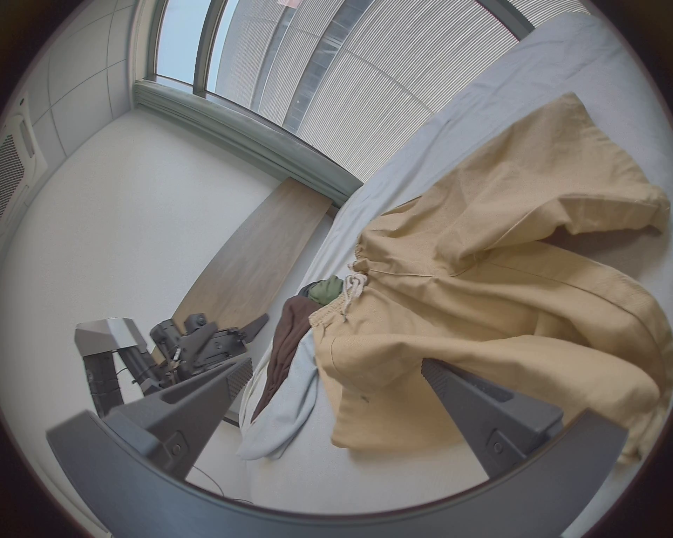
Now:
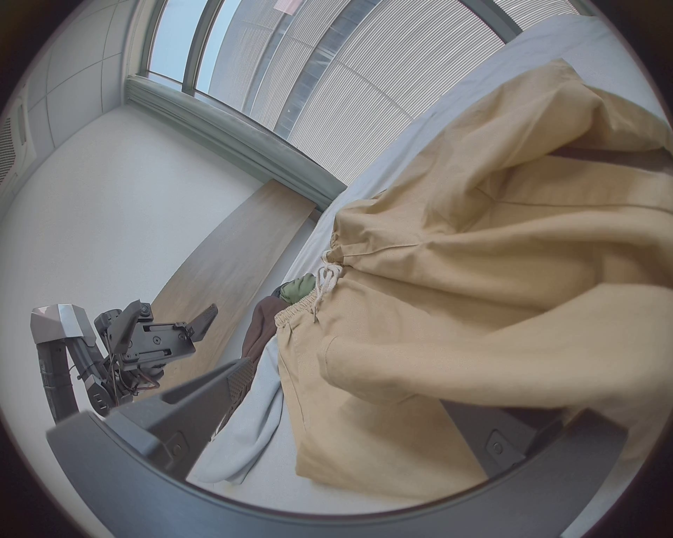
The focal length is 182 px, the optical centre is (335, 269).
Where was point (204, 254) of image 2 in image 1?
[229, 253]
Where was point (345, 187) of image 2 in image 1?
[360, 184]
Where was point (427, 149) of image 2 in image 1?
[441, 181]
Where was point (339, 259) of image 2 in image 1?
[364, 269]
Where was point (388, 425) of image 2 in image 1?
[404, 398]
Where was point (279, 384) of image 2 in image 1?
[315, 372]
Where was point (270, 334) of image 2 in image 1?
[304, 331]
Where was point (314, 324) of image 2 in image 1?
[344, 323]
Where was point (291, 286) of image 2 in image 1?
[319, 288]
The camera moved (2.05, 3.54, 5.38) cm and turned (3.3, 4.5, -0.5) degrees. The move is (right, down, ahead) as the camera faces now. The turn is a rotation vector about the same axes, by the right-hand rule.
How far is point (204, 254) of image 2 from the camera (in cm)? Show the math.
Same point in image 1: (229, 253)
Lens distortion: too large to triangulate
Depth: about 80.8 cm
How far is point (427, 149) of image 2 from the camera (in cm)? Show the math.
Same point in image 1: (441, 181)
Lens distortion: too large to triangulate
Depth: about 17.9 cm
